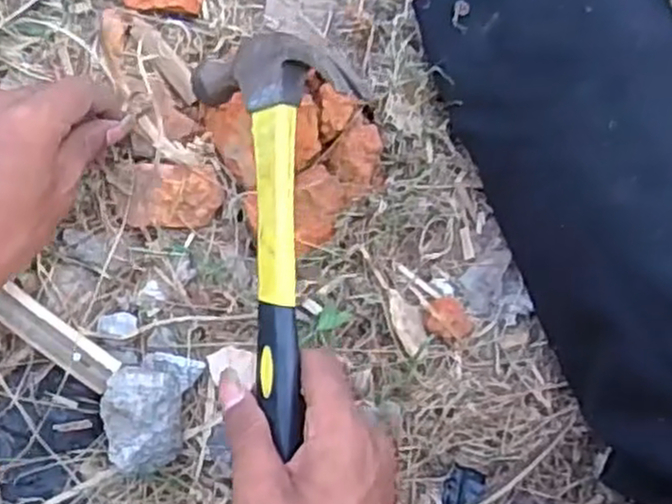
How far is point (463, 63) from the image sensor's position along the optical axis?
1.337 feet

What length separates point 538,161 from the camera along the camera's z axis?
38.4 cm

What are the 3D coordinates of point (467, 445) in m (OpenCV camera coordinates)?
(0.070, 0.106, 0.423)

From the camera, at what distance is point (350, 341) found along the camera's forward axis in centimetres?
42.0

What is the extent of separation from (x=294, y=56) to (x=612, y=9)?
15.7 centimetres

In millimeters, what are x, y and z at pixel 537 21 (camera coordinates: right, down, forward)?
(97, -113, 392)

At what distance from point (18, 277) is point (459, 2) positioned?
0.28 metres

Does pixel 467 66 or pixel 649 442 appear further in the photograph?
pixel 467 66

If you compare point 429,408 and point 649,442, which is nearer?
point 649,442

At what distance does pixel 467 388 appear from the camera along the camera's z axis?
0.42m

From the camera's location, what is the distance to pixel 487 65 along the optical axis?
40.2 centimetres

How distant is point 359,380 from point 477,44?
0.18 meters

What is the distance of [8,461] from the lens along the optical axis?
0.39m

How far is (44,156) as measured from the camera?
1.100 feet

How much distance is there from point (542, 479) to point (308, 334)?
0.15 metres

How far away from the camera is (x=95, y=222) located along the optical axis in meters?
0.41

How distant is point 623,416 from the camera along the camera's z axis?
14.79 inches

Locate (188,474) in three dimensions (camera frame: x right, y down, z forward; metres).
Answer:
(-0.080, 0.120, 0.397)

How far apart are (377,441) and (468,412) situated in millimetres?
101

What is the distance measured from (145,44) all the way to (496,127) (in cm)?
19.7
